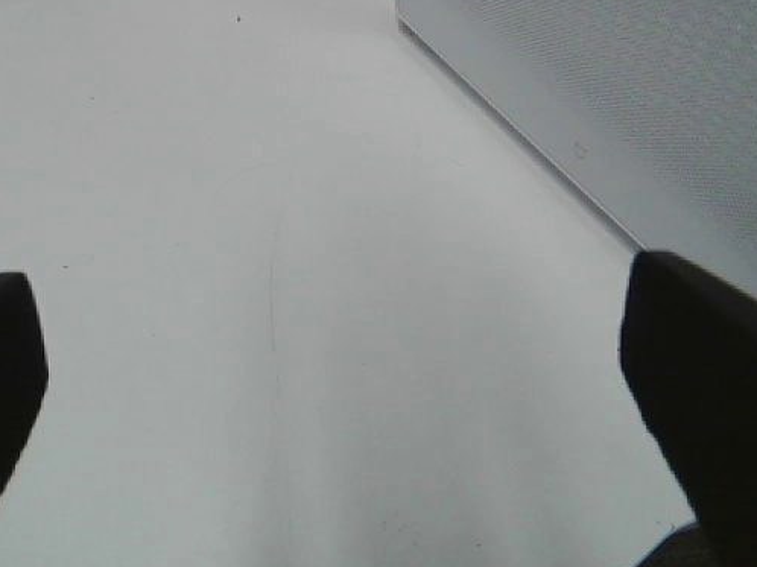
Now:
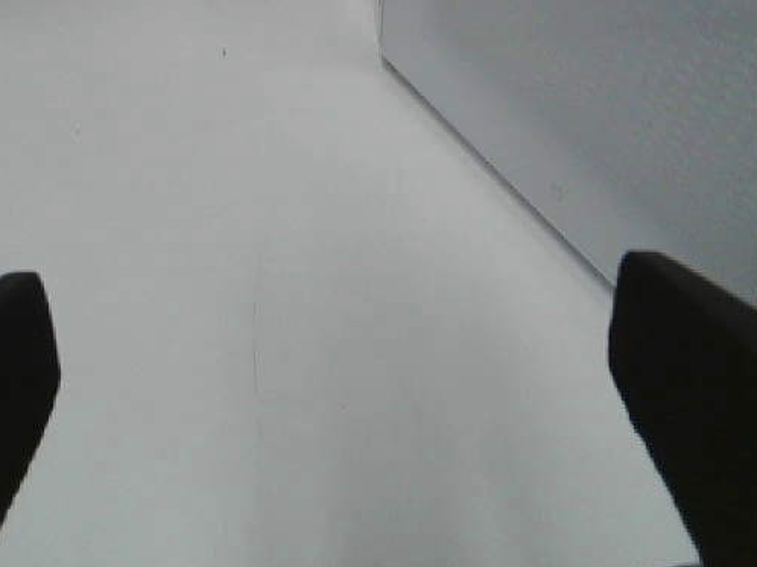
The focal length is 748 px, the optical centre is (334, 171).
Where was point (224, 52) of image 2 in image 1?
[239, 20]
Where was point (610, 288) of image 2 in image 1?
[633, 251]
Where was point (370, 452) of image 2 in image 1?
[391, 414]
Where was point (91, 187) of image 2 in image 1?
[109, 156]
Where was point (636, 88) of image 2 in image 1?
[662, 45]
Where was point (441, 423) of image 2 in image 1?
[463, 385]
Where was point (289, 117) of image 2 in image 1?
[306, 85]
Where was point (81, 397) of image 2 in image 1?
[103, 361]
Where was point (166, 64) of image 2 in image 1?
[181, 33]
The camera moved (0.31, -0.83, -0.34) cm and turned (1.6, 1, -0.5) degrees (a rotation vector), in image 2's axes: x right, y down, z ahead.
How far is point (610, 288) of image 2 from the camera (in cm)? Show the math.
Same point in image 1: (633, 251)
Lens distortion: small
Without the rotation = (633, 251) rotated by (-1.6, -1, 0.5) degrees = (618, 274)
Shift in y = 274 - 288 = -14 px
Pixels from centre = 274 - 171 = 103 px
Depth = (focal length * move down - pixels from centre * move ahead) / shift = (748 * (-0.83) - 103 * (-0.34)) / (-14) = (-620.84 - (-35.02)) / (-14) = -585.82 / (-14) = 41.8 cm
